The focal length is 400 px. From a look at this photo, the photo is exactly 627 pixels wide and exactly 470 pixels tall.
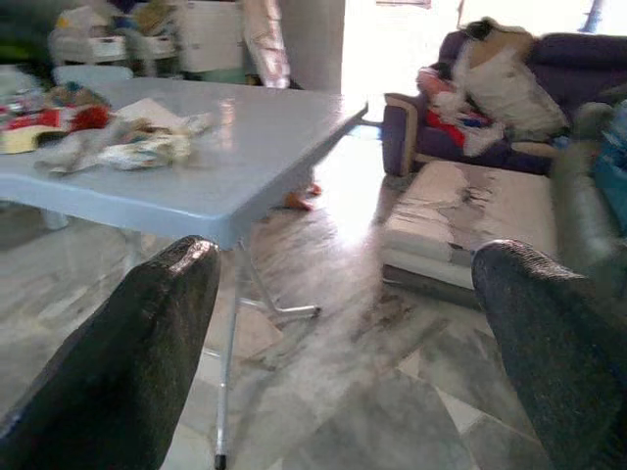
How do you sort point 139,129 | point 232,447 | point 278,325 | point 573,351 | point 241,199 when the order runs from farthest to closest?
1. point 278,325
2. point 232,447
3. point 139,129
4. point 241,199
5. point 573,351

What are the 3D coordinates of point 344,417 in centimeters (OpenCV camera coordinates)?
(7.7, 46.3, 98.3)

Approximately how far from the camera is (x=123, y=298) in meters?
0.067

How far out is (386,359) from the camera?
1.147 meters

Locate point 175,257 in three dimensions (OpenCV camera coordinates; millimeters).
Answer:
(-29, 6, 85)

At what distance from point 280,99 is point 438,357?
0.840m

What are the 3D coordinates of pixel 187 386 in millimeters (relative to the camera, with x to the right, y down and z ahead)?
(-25, 31, 80)

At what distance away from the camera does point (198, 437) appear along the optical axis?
3.050 ft

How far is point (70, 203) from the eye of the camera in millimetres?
451

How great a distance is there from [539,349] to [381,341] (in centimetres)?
118.5

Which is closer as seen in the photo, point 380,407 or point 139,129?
point 139,129

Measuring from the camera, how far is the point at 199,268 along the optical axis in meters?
0.088

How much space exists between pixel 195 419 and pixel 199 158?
0.714 meters

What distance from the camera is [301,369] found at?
110.6cm

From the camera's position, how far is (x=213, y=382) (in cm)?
106.4

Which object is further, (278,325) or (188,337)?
(278,325)

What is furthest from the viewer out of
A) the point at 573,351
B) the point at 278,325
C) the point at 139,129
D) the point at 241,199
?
the point at 278,325

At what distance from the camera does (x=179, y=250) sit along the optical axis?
3.53 inches

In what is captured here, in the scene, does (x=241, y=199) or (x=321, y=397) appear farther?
(x=321, y=397)

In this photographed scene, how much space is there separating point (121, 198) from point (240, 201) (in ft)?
0.413

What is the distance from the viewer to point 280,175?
1.638ft

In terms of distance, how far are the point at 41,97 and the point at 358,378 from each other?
94.7cm

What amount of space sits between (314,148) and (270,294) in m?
0.863
